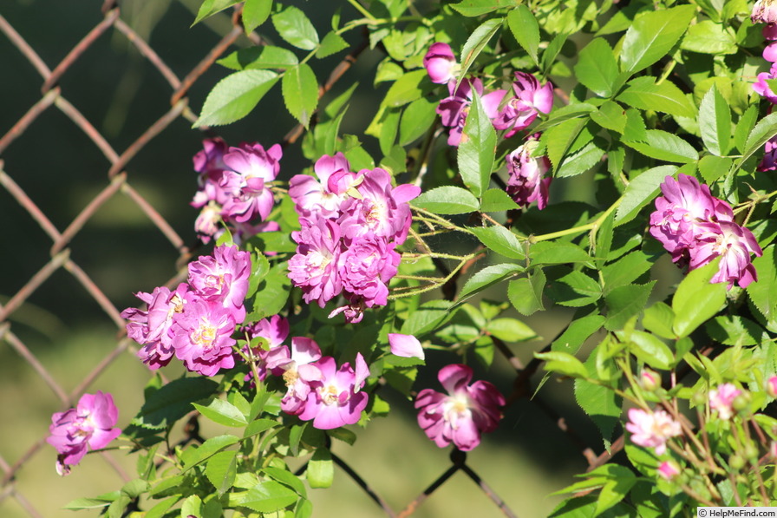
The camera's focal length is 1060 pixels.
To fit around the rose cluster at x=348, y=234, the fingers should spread 5.3 centimeters.
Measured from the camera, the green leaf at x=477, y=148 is 51.6 centimeters away.
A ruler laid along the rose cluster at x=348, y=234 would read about 7.7 centimeters.
